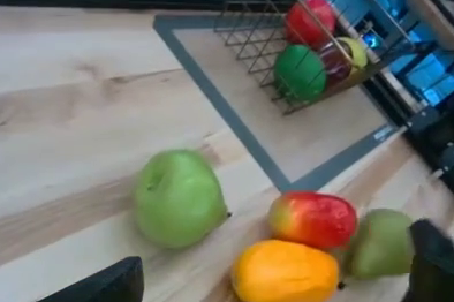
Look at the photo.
**Is the red fruit at (x=312, y=217) neither left of the centre nor in the exact middle of the photo?**
Yes.

**Because of the red fruit at (x=312, y=217), which side of the frame is the risky lane, right or left?**
Right.

